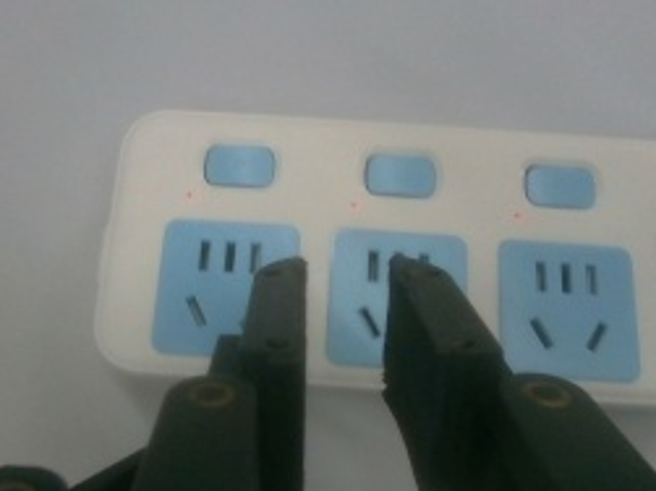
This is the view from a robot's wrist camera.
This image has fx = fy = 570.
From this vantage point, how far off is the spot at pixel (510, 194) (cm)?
around 15.2 centimetres

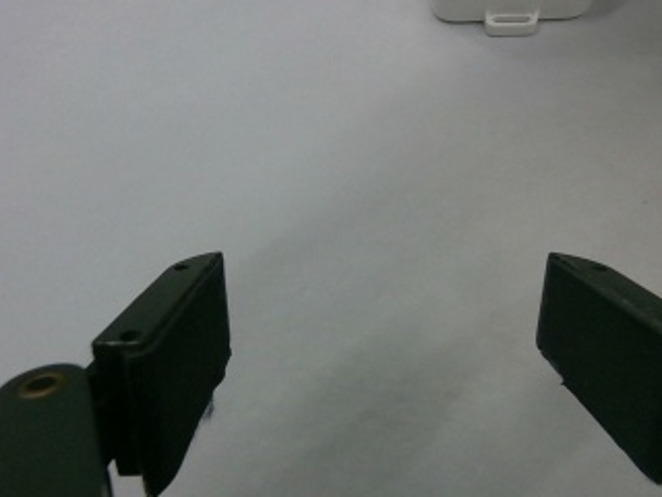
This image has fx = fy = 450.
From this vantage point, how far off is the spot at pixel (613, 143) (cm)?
around 16.1 centimetres

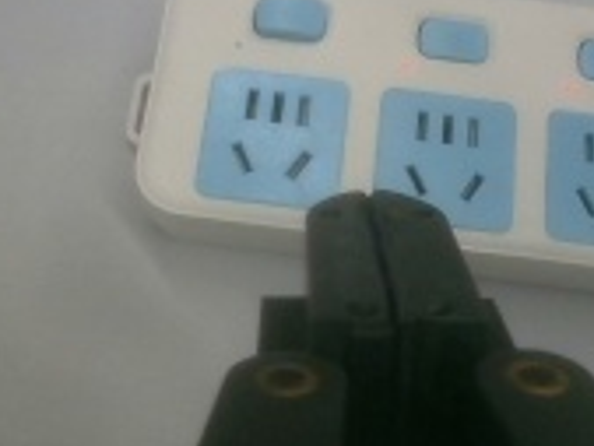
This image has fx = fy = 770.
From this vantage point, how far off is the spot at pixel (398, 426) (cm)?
around 8.3 centimetres

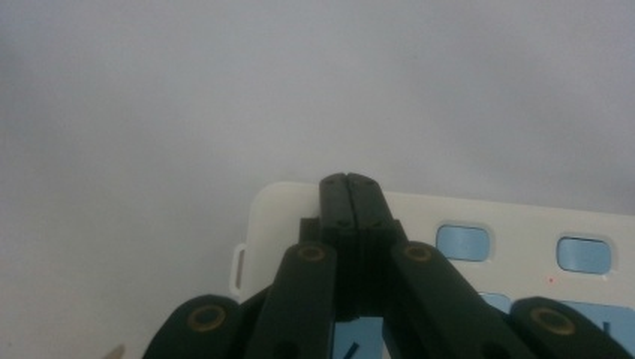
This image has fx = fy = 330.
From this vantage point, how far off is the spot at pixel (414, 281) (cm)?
around 6.3 centimetres

